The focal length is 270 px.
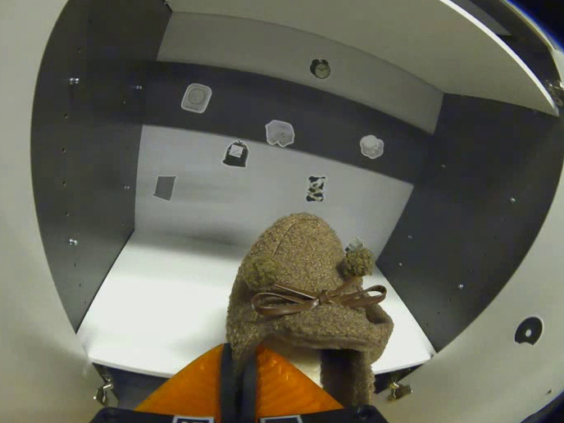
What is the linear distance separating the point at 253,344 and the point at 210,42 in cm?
41.7

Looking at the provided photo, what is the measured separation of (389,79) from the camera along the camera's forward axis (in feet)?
1.252

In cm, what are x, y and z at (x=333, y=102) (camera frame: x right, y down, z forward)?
(9.0, -20.0, 38.8)

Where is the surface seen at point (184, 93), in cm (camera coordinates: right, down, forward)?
(-13.6, -20.2, 33.4)

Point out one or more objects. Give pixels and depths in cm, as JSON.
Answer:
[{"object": "shelf", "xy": [156, 313], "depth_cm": 28.1}]

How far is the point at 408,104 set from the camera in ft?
1.349

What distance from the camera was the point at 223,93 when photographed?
1.141 feet

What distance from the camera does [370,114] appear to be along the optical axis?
0.409m

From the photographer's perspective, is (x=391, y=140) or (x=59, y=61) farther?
(x=391, y=140)

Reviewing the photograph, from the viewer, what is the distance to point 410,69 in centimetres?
36.7

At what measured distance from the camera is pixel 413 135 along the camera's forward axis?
0.442 metres

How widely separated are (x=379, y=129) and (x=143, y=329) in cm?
50.5

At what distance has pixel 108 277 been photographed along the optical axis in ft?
0.972

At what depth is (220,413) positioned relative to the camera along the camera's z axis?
64 mm

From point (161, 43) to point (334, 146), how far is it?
0.335 m

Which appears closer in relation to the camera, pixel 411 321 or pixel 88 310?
pixel 88 310

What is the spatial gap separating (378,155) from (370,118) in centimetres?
7.7
